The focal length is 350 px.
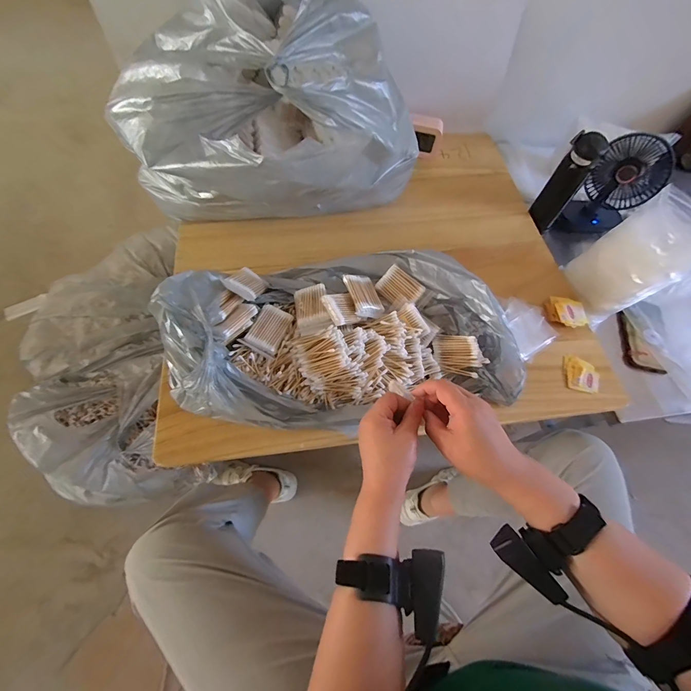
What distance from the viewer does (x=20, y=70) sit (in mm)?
1792

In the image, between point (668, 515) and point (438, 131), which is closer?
point (438, 131)

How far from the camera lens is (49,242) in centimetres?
132.3

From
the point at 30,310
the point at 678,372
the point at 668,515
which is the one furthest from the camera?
the point at 30,310

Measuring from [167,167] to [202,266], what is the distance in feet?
0.721

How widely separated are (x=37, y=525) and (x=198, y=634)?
81.0 centimetres

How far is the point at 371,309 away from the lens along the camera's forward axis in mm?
578

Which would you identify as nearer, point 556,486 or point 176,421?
point 556,486

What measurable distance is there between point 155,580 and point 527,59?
1242 millimetres

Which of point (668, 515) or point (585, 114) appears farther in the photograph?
point (668, 515)

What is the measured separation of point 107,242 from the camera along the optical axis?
4.411 feet

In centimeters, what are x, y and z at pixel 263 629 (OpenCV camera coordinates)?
(-9.9, 34.2, 41.9)

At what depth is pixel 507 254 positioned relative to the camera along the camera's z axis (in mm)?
741

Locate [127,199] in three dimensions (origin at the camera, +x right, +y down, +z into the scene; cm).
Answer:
(-90.8, -61.0, 144.9)

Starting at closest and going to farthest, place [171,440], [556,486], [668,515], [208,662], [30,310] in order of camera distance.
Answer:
1. [556,486]
2. [208,662]
3. [171,440]
4. [668,515]
5. [30,310]

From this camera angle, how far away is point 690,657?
287 mm

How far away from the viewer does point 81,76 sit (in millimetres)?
1596

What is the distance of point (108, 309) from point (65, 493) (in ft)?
1.657

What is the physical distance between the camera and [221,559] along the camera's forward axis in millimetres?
478

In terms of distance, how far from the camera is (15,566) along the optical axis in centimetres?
83.3

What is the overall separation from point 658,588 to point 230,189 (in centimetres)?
67.2

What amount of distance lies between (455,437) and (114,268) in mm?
1129

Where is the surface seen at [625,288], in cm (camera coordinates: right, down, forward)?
(49.9, -10.1, 61.8)
